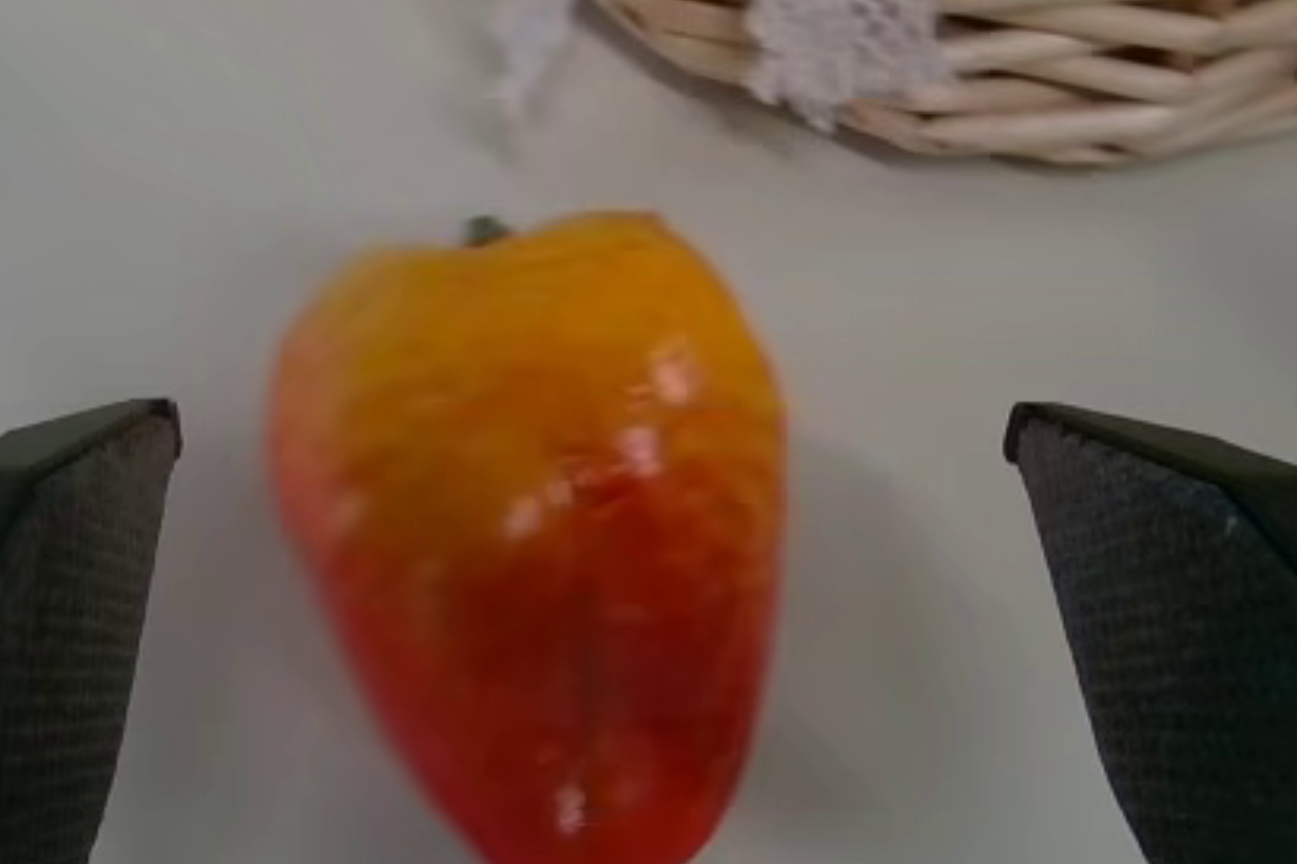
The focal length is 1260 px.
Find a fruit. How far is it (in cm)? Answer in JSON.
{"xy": [529, 428], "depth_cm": 11.8}
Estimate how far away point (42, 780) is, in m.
0.074
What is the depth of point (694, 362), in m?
0.124
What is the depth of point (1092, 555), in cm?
9.2
